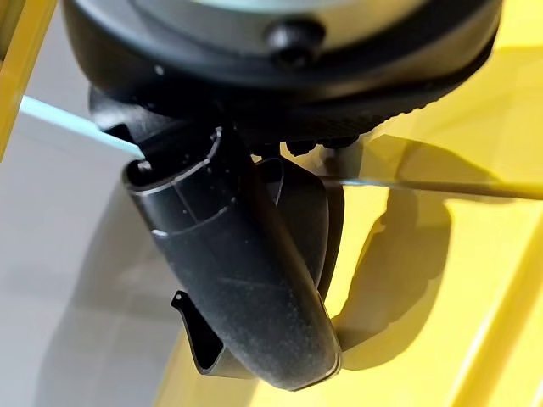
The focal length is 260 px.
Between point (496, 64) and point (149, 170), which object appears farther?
point (496, 64)

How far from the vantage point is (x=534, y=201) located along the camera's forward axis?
69mm

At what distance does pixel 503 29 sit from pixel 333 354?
0.130 metres

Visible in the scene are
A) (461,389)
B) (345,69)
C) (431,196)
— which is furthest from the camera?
(431,196)

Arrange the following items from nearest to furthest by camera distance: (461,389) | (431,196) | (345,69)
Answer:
(345,69)
(461,389)
(431,196)

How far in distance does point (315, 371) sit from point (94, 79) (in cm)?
9.9

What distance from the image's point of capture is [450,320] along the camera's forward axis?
0.078 metres

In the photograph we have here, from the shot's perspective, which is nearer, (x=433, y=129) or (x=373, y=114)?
(x=373, y=114)

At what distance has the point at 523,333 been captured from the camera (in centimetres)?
6.4

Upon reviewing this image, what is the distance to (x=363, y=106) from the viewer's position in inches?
2.20

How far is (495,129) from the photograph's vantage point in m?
0.084

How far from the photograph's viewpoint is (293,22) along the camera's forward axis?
0.132ft

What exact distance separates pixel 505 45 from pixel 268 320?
0.403 feet

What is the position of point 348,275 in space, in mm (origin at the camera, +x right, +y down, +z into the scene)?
(35, 29, 115)

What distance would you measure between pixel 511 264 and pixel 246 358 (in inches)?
3.11

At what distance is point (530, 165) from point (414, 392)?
76 mm

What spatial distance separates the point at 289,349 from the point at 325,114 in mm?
67

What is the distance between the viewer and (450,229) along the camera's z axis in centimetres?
8.6

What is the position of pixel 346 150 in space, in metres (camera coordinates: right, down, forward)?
(0.041, -0.033, 0.137)

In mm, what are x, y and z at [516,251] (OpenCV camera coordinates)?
(66, 11, 69)

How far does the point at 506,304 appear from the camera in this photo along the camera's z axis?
0.222 feet

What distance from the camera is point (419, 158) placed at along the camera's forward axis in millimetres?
104
